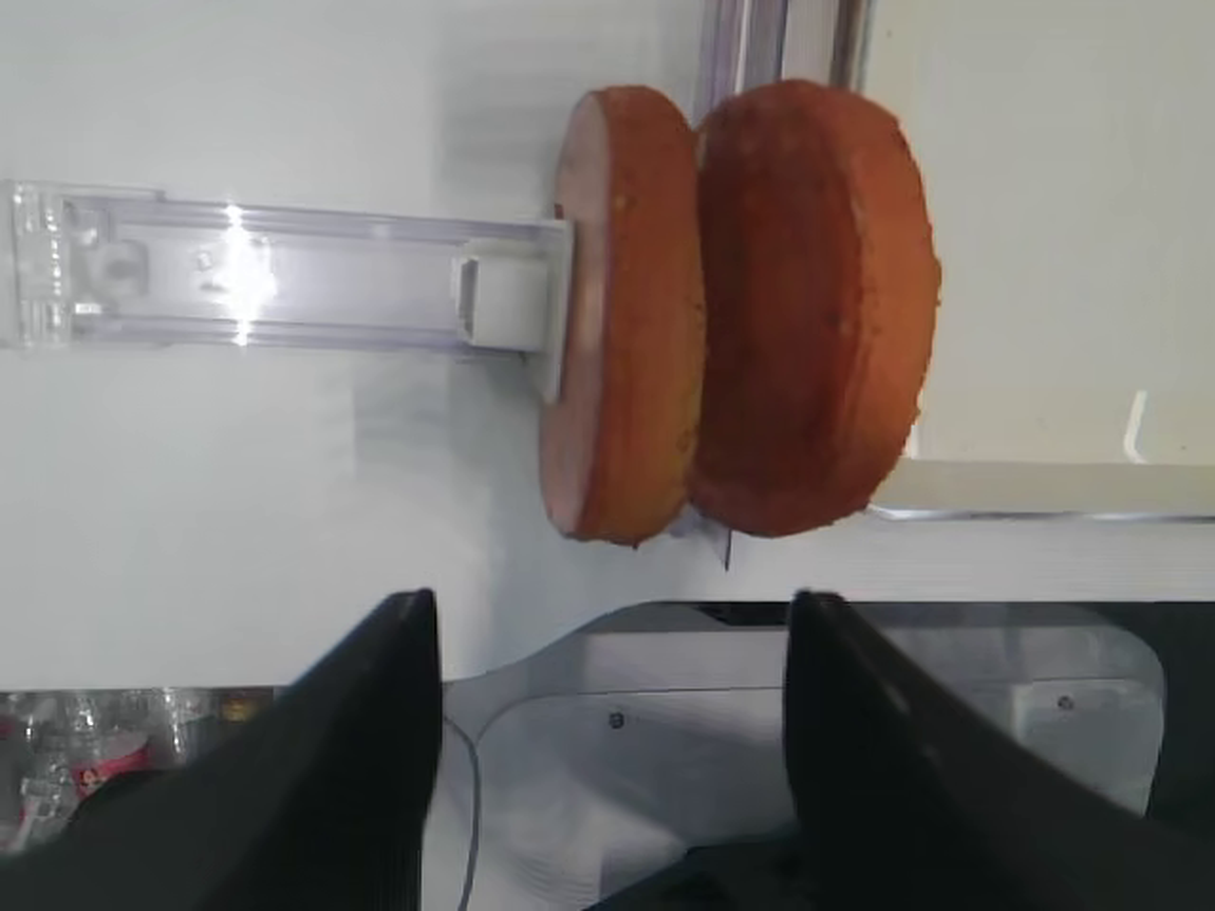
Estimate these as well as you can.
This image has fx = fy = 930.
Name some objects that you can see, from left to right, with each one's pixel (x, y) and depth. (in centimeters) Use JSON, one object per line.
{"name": "clear plastic bottle", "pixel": [12, 754], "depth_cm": 72.1}
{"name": "beige tray", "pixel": [1064, 148], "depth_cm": 26.0}

